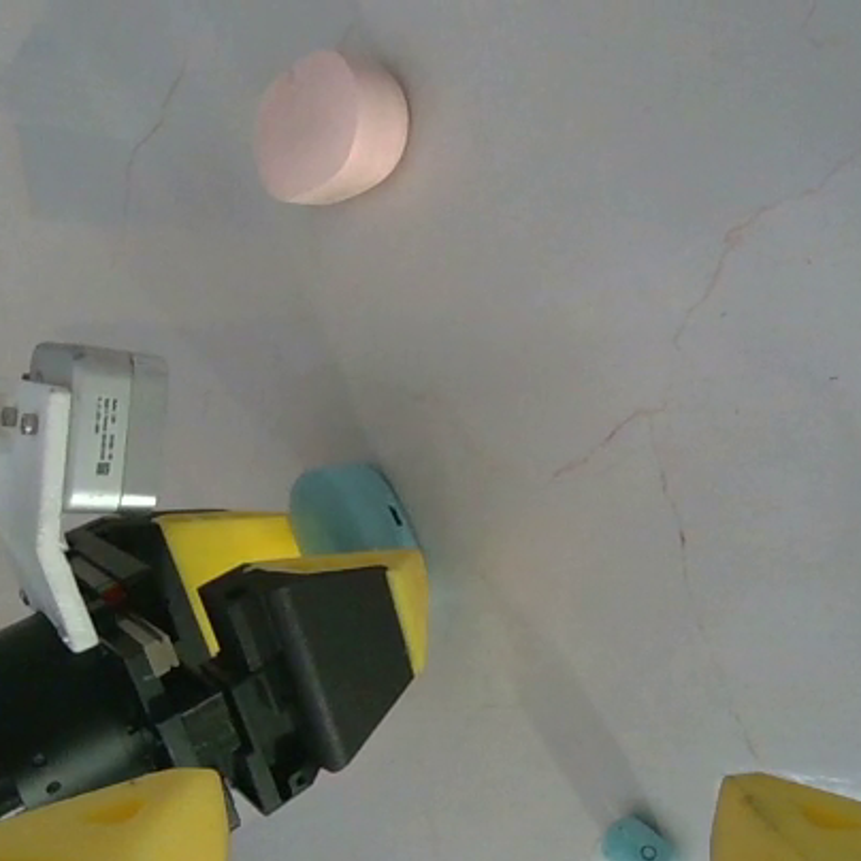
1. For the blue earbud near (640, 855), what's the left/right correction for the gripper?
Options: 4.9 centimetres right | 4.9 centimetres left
4.9 centimetres right
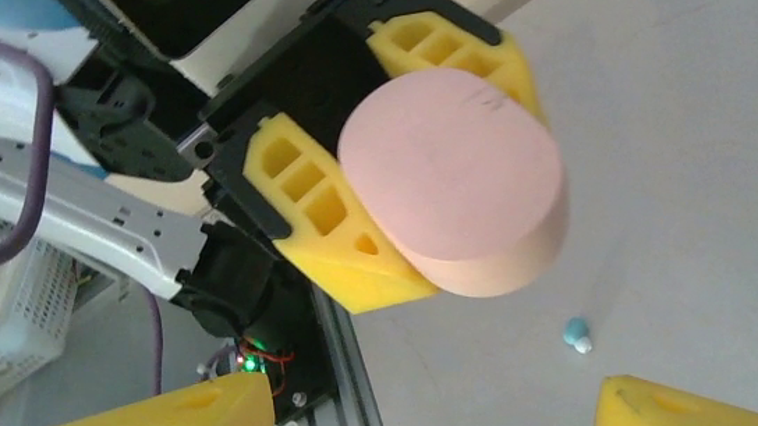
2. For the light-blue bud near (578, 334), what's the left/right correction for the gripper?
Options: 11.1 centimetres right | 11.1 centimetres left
11.1 centimetres right
